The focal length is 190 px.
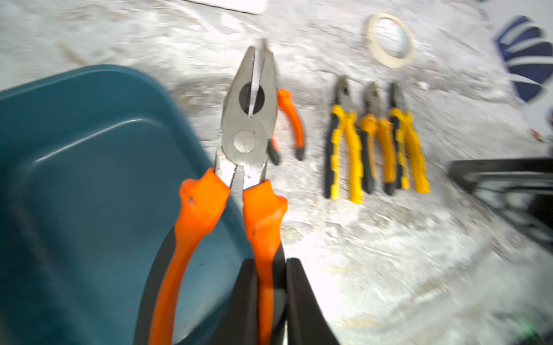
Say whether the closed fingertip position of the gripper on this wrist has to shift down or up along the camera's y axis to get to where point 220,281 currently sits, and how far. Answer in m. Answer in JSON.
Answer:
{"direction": "down", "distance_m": 0.062}

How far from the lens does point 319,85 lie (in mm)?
289

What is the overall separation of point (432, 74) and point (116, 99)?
19.80 inches

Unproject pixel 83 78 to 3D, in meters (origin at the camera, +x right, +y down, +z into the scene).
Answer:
(-0.148, -0.062, 0.150)

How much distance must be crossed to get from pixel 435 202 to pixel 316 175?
0.675 ft

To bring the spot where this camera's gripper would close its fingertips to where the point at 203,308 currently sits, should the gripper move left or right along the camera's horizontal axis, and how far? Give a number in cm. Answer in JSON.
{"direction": "left", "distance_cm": 6.6}

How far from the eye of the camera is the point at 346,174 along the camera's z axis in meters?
0.267

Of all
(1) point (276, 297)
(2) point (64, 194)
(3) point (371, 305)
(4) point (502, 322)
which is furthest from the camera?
(4) point (502, 322)

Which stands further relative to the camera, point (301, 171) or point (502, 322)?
point (502, 322)

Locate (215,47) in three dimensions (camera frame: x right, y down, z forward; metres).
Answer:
(-0.076, -0.143, 0.256)

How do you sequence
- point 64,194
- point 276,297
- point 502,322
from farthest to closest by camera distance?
point 502,322
point 64,194
point 276,297

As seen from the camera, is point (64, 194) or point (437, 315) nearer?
point (64, 194)

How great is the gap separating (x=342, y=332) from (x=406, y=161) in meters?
0.240

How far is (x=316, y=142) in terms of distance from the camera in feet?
0.871

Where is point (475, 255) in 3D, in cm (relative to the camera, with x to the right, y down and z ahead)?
(31.3, 13.4, 29.7)

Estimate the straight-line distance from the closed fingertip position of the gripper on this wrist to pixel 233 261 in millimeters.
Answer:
124

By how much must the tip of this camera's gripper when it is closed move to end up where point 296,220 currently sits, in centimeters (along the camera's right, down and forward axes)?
(2.8, 1.5, 13.8)

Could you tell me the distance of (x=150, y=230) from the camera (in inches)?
7.42

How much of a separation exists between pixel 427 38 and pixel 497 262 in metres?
0.401

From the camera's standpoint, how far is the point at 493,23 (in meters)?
0.495

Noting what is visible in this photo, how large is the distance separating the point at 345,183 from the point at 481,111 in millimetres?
369

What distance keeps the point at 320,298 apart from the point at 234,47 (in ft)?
1.036

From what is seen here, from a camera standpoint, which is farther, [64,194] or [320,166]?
[320,166]

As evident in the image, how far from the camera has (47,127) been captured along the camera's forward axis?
16.4 centimetres

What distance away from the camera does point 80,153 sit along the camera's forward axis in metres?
0.186

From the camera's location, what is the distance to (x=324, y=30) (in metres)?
0.319

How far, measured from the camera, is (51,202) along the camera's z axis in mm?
173
